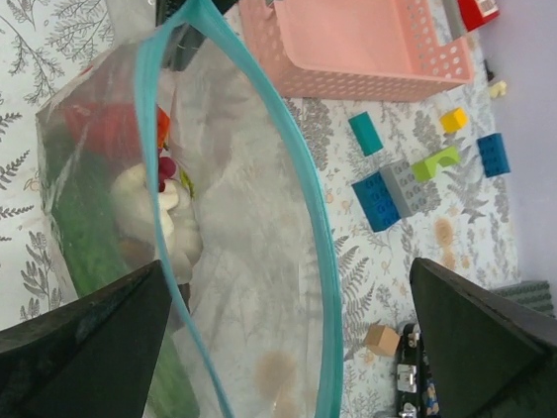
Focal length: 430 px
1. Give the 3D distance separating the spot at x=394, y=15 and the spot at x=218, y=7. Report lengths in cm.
53.7cm
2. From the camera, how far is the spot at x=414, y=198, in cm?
50.1cm
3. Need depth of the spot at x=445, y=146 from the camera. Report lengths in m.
0.620m
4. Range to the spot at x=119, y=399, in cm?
10.5cm
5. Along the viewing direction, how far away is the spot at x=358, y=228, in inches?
19.6in
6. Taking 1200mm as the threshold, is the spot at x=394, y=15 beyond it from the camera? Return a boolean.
false
